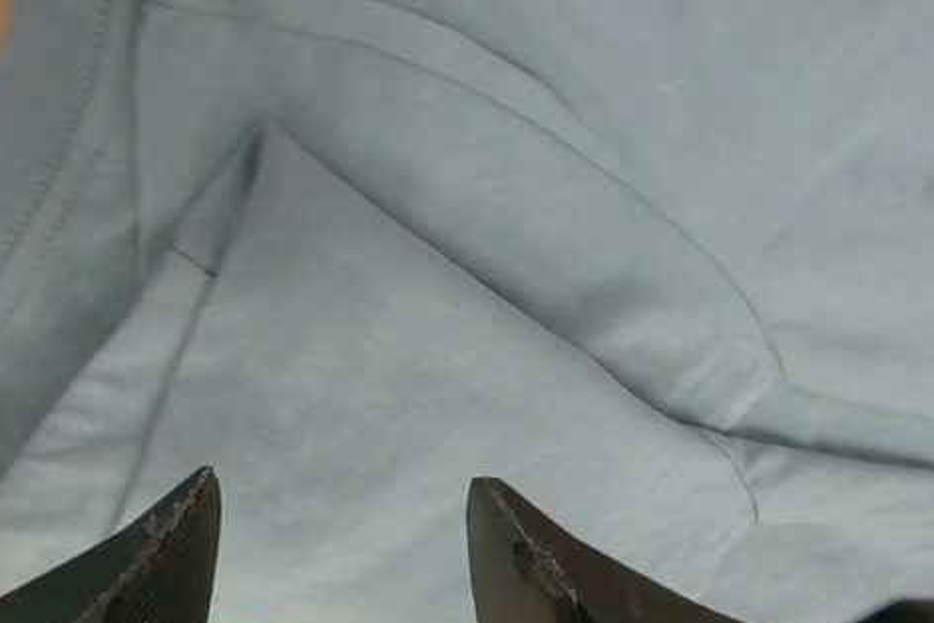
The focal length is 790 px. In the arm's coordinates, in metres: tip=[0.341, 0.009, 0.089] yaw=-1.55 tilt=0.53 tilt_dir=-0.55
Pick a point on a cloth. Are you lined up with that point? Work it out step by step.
Cloth: at (357, 211)
Going straight down, the gripper lands at: (269, 343)
Offset right in the image ≈ 0.025 m
Offset up in the image ≈ 0.034 m
Image right, in the arm's axes = (cos(yaw), sin(yaw)) = (cos(-1.55), sin(-1.55)) = (0.021, -1.000)
Image up, in the arm's axes = (-sin(yaw), cos(yaw)) = (1.000, 0.021)
Move = offset right * image right + offset up * image up = 0.025 * (0.021, -1.000) + 0.034 * (1.000, 0.021) = (0.035, -0.024) m
Goal = tip + move = (0.341, 0.009) + (0.035, -0.024) = (0.376, -0.015) m
Length of the move = sqrt(0.035^2 + (-0.024)^2) = 0.042 m
Lined up (within 0.02 m)? 0.042 >= 0.02, so no
